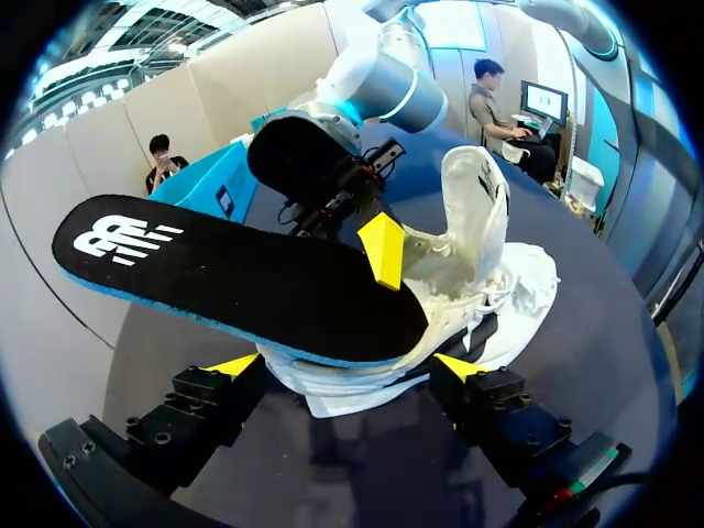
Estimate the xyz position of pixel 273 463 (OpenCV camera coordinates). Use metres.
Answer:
(-0.071, 0.181, 0.152)

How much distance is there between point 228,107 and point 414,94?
245.8cm

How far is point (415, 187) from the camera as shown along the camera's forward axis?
40.8cm

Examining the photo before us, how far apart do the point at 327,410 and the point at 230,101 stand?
2.642 m

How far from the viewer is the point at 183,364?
0.241 m

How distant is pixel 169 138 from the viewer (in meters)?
1.510

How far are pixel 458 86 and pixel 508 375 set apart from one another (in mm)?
2253

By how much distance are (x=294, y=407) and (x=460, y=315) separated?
172 millimetres

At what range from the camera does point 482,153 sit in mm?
104

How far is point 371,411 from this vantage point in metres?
0.178

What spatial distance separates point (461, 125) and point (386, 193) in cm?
192.9

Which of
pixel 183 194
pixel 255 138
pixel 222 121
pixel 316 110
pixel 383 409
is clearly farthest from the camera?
pixel 222 121

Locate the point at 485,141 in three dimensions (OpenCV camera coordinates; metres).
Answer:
(1.195, -1.129, 1.560)

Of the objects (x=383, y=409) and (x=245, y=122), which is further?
(x=245, y=122)

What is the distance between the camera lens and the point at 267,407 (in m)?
0.194

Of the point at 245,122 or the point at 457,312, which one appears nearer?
the point at 457,312

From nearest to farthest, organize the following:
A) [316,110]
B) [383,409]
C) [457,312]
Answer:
[457,312]
[383,409]
[316,110]

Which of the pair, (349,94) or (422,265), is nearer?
(422,265)

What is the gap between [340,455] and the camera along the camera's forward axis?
0.503 feet

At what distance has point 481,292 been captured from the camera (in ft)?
0.419

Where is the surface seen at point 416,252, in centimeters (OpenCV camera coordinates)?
(4.7, -1.2, 16.0)

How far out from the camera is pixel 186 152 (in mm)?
1730

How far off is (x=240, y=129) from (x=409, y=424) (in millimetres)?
2646
